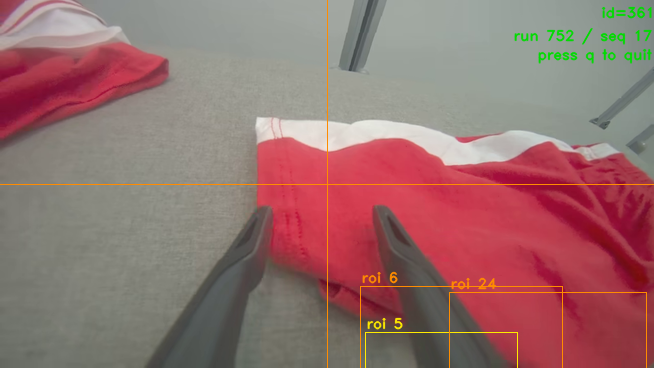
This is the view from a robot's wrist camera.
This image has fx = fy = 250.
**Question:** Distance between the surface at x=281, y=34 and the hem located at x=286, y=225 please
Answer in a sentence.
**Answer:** The hem located at x=286, y=225 lies at a distance from the surface at x=281, y=34 of about 54 cm.

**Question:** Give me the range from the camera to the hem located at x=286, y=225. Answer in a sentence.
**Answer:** The hem located at x=286, y=225 is at a depth of 12 cm.

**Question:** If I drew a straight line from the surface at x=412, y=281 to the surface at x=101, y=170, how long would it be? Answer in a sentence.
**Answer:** A straight line from the surface at x=412, y=281 to the surface at x=101, y=170 would be 17 cm long.

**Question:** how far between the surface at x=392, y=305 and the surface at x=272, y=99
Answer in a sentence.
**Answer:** The actual distance between the surface at x=392, y=305 and the surface at x=272, y=99 is close to 19 cm.

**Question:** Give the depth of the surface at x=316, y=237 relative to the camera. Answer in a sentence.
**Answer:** From the lens, the surface at x=316, y=237 is about 12 cm away.

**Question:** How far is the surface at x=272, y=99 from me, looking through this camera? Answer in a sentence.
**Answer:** The z-distance from the camera to the surface at x=272, y=99 is 22 cm.

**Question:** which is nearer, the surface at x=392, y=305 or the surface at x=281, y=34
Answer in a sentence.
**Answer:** In the depth comparison of the surface at x=392, y=305 and the surface at x=281, y=34, the closer one is the surface at x=392, y=305.

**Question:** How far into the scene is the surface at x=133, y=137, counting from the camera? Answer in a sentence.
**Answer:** The surface at x=133, y=137 has a depth from the camera of 16 cm.

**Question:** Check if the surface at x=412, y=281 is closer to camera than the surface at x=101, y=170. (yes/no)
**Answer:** yes

